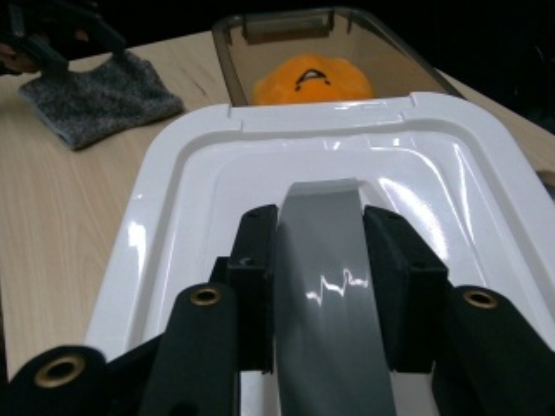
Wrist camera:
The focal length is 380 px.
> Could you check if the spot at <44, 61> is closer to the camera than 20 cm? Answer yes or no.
no
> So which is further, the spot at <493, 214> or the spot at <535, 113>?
spot at <535, 113>
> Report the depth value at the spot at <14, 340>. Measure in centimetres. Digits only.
28.1
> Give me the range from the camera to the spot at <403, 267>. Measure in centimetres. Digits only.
7.0
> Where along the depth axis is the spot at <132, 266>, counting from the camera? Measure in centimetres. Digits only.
12.1
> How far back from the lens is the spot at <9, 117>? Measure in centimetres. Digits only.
48.1
